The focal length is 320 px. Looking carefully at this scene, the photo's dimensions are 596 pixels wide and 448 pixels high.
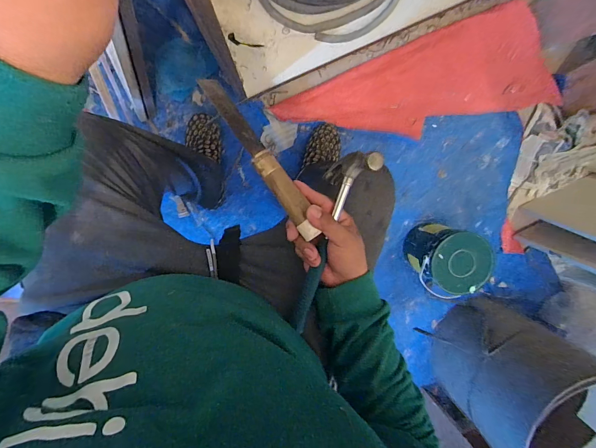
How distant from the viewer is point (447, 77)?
0.97 meters

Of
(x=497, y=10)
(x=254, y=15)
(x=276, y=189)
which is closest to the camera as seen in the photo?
(x=276, y=189)

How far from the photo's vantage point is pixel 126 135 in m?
0.57

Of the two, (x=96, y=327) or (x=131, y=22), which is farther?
(x=131, y=22)

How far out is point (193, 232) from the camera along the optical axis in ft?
3.23

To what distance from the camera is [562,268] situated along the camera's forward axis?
37.18 inches

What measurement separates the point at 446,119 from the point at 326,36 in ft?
1.49

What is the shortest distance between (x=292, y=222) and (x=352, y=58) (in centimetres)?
73.0

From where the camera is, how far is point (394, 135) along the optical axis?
37.81 inches

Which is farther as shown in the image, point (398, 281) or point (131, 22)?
point (398, 281)

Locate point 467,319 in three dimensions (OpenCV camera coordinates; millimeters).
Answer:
(479, 269, 902)

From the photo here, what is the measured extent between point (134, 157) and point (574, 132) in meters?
1.25

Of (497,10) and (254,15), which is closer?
(254,15)

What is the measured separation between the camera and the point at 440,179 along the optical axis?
1.01 meters

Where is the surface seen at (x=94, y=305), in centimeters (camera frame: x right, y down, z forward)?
(-21.1, 8.5, 33.0)

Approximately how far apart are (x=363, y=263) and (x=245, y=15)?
0.74 m

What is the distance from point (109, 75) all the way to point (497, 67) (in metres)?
1.08

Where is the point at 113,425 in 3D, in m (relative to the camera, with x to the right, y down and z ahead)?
(-0.118, 0.129, 0.204)

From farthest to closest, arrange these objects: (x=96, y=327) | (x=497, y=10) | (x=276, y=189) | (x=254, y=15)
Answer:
1. (x=497, y=10)
2. (x=254, y=15)
3. (x=276, y=189)
4. (x=96, y=327)

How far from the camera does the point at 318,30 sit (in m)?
0.82

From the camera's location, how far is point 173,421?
0.23 metres

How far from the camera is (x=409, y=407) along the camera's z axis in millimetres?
385

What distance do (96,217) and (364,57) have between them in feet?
2.79
